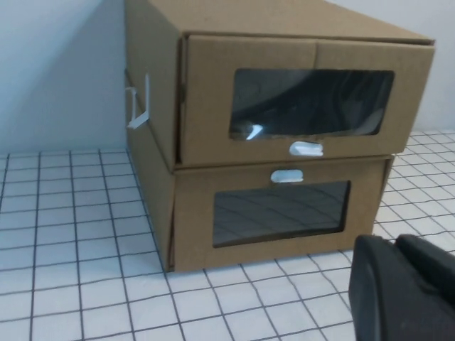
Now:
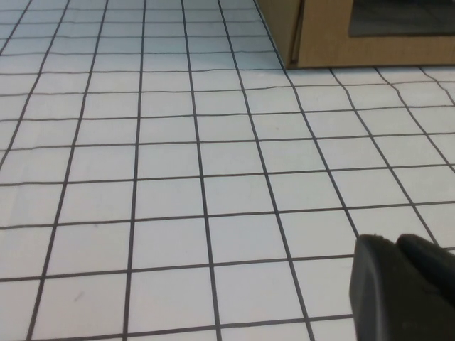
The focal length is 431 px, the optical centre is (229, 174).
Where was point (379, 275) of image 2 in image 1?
on the gripper
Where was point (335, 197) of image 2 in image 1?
out of view
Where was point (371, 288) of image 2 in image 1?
on the gripper
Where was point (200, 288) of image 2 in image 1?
out of view
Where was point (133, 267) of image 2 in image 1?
out of view
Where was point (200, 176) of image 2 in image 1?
out of view
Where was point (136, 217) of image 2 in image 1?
out of view
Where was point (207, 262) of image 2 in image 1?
out of view
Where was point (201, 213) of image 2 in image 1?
out of view
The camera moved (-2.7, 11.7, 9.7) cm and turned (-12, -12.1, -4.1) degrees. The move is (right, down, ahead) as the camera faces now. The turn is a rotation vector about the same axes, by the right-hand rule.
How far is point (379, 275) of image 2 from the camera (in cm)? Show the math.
Match in image 1: it moves with the camera, so can't triangulate
Estimated depth ≈ 9.6 cm
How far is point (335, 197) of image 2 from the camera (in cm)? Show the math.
Match in image 1: out of view, so can't triangulate
Estimated depth ≈ 31.4 cm
